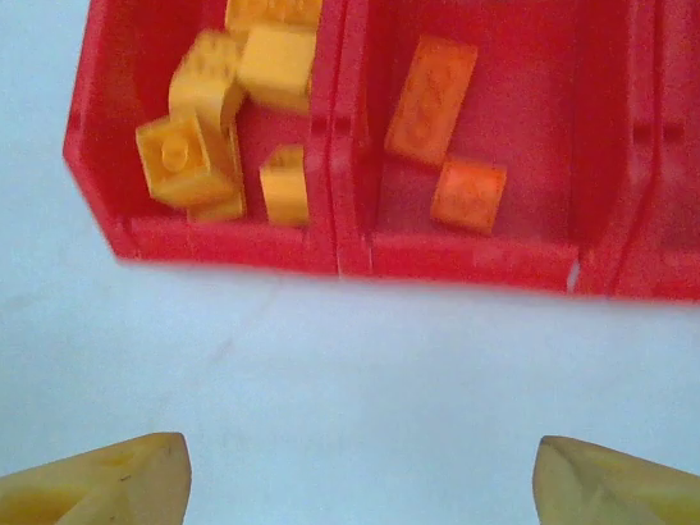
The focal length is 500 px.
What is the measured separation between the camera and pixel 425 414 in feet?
0.83

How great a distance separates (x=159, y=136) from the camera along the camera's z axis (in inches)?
9.55

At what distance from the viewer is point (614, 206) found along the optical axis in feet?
0.63

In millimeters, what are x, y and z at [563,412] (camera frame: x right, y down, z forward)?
(105, 74, 242)

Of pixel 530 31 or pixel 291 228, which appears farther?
pixel 530 31

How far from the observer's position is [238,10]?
0.28 meters

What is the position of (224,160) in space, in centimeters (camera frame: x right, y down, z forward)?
(-6.4, -5.2, 25.8)

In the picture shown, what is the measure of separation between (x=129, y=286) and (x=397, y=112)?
0.18 m

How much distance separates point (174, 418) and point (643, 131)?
10.29 inches

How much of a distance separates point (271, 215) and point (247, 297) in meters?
0.05

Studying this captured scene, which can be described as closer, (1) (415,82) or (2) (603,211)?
(2) (603,211)

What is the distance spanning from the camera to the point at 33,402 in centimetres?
29.2

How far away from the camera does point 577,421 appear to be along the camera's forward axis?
240 millimetres

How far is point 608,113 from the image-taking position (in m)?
0.21

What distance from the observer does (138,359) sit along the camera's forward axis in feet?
0.94

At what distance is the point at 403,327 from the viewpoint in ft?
0.86

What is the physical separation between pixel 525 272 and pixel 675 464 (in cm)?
11.9

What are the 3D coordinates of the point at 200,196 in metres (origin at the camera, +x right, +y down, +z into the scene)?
(-0.075, -0.033, 0.255)

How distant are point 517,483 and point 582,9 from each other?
0.24m

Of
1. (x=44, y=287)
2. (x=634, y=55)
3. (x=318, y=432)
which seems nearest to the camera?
(x=634, y=55)

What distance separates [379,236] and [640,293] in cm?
11.6

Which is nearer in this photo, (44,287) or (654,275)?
(654,275)

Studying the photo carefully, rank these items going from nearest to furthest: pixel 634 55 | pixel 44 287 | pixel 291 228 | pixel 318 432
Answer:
pixel 634 55
pixel 291 228
pixel 318 432
pixel 44 287
